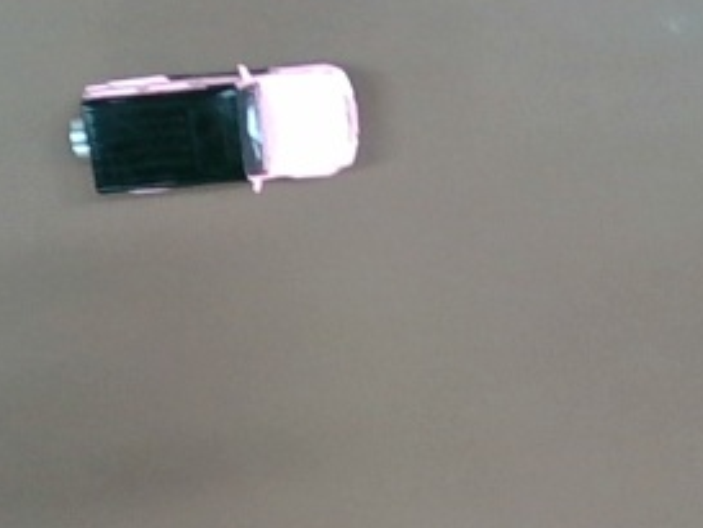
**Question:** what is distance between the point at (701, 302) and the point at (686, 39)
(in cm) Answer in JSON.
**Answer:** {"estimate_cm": 13.3}

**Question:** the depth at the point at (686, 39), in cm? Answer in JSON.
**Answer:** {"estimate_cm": 49.5}

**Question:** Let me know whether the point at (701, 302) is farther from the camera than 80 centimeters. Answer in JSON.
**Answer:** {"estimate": false}

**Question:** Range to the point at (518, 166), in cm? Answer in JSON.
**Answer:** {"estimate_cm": 51.0}

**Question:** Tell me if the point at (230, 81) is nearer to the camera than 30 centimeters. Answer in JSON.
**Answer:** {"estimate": false}

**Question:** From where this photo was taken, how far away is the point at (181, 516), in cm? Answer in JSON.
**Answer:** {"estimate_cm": 55.5}

